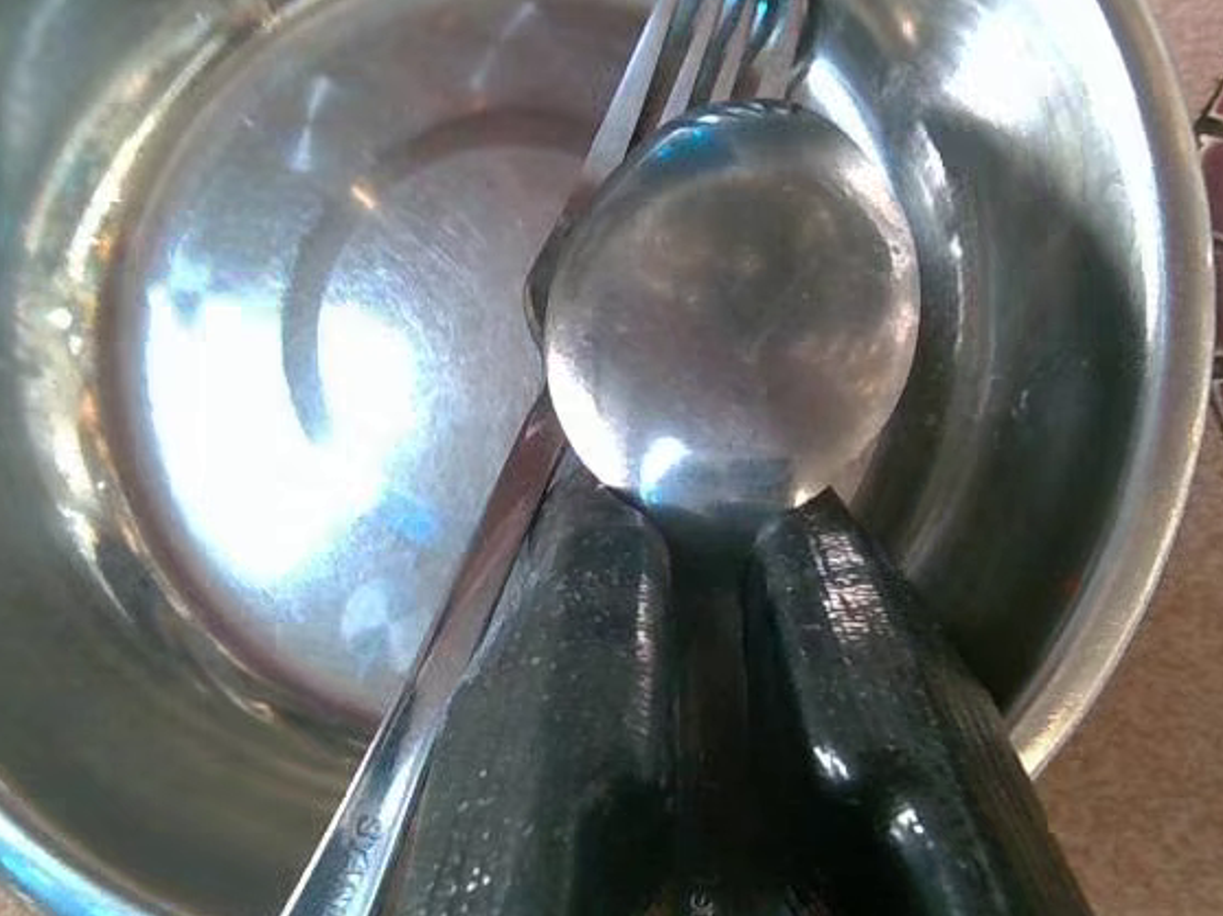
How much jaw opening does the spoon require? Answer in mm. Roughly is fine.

Just about 34 mm.

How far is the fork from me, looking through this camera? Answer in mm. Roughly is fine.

It's about 126 mm away.

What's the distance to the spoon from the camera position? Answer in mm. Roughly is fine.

About 79 mm.

